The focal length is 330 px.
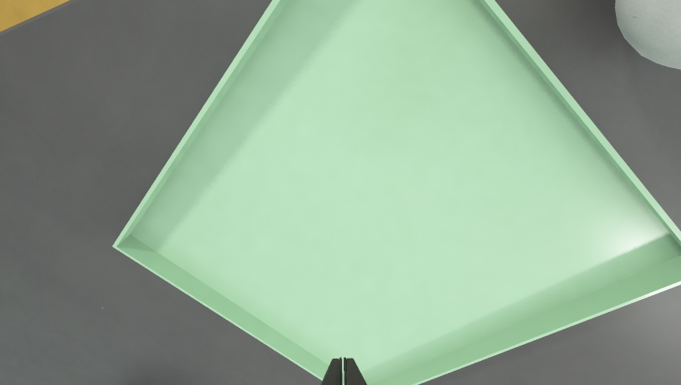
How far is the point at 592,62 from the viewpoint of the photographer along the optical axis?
144 mm

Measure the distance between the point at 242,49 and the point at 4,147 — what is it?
0.200m

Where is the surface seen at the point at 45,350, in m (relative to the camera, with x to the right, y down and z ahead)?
(-0.332, 0.177, 0.376)

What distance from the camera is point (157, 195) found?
0.726 feet

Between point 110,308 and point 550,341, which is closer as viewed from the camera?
point 550,341

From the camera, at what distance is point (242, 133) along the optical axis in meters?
0.187

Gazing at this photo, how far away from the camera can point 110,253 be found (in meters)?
0.267

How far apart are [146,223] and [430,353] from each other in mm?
235

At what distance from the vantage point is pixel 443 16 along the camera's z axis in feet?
0.464

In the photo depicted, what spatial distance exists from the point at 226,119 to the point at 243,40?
0.043m

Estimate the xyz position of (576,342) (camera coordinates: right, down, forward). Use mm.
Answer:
(166, 106, 236)

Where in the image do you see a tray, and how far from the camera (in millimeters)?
[399,193], 191 millimeters

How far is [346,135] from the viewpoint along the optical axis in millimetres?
177

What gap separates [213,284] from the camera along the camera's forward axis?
26.1 cm

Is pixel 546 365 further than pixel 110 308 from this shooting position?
No

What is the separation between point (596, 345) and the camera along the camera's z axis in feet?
0.769

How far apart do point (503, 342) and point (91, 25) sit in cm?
31.0

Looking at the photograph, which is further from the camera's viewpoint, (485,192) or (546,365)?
(546,365)
